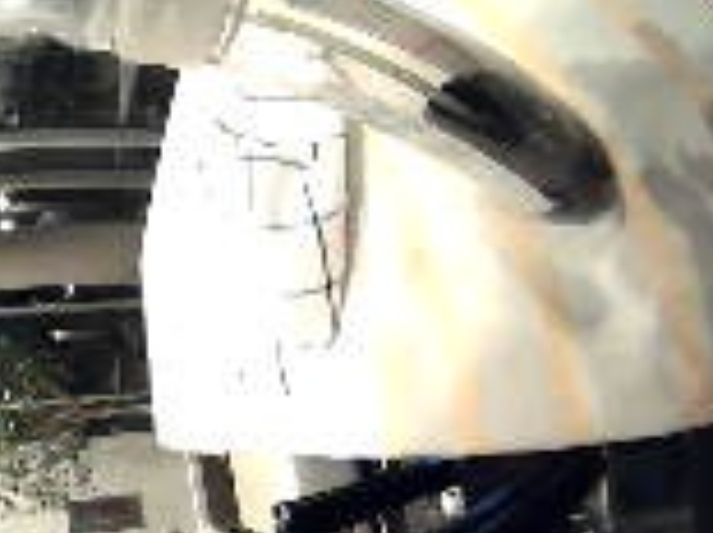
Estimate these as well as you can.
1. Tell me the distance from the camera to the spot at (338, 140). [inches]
11.3 inches
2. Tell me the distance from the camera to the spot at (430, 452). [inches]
9.1 inches
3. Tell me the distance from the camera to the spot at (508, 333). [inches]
7.9 inches
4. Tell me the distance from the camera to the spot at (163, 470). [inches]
90.1 inches
